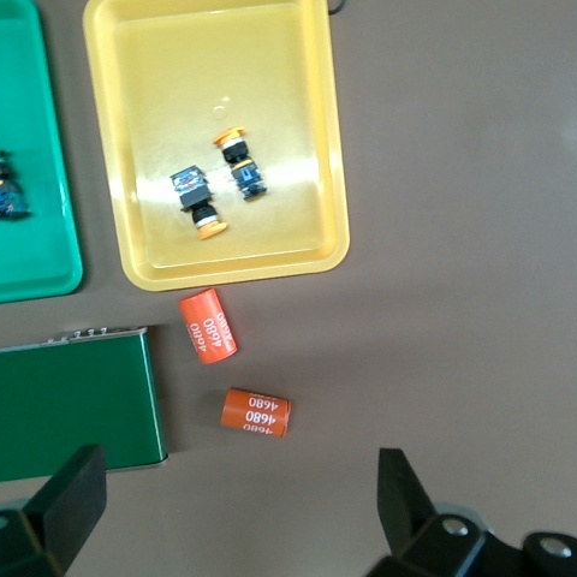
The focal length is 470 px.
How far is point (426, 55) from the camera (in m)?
0.54
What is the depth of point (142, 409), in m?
0.52
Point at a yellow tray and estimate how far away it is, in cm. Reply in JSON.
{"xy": [186, 69], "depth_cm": 53.3}
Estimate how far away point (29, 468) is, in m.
0.52
